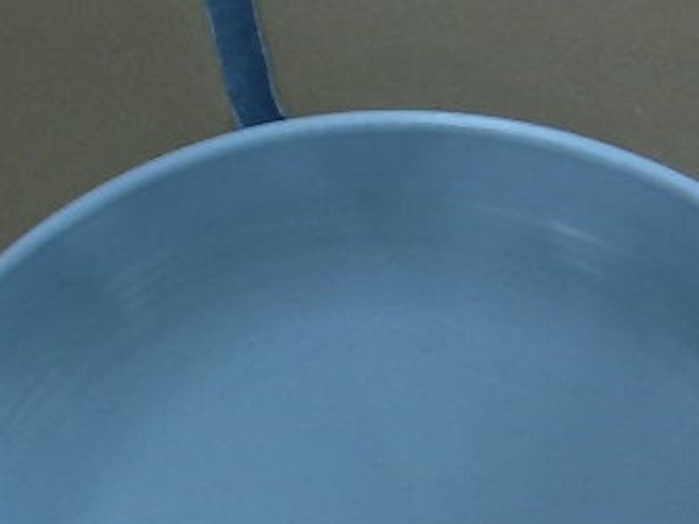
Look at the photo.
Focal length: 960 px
**At which pixel can you see the plate, and how far away, in millimetres? Not visible? Then just say unknown.**
(x=379, y=402), 170 mm

**Estimate how far from the lens the point at (x=585, y=175) is.**
Roughly 155 mm.

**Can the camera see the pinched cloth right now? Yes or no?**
no

